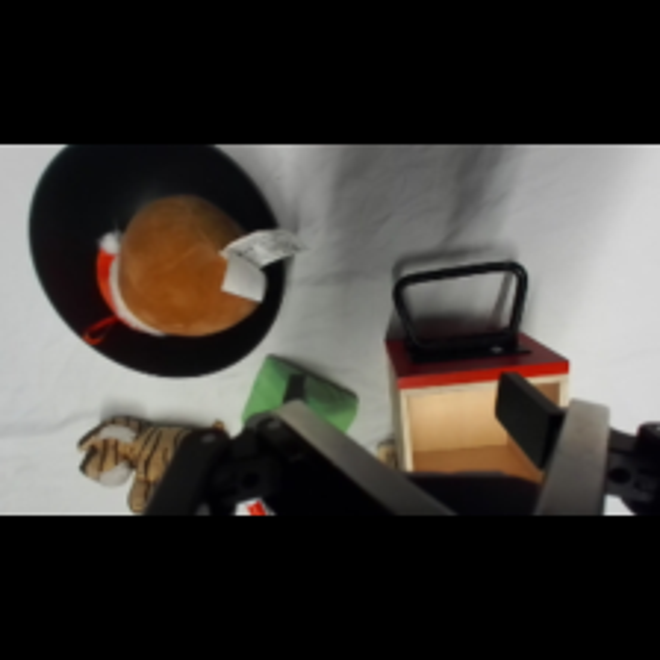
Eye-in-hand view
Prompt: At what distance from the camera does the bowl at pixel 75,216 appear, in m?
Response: It's 0.259 metres away.

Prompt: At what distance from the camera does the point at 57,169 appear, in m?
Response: It's 0.235 metres away.

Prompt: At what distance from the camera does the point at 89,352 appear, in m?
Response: It's 0.344 metres away.

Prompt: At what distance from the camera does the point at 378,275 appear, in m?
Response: It's 0.311 metres away.

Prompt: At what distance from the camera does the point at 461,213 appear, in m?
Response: It's 0.292 metres away.

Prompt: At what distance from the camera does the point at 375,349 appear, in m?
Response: It's 0.335 metres away.

